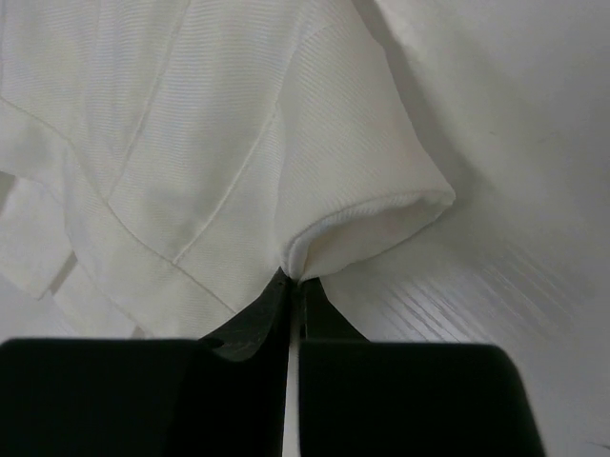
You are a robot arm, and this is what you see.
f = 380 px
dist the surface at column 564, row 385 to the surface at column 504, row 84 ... 108 millimetres
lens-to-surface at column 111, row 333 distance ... 198 millimetres
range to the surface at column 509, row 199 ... 117 millimetres
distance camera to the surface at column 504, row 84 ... 107 millimetres
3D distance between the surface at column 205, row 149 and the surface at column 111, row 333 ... 122 millimetres
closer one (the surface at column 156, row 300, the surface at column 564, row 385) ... the surface at column 564, row 385
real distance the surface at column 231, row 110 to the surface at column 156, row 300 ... 95 millimetres
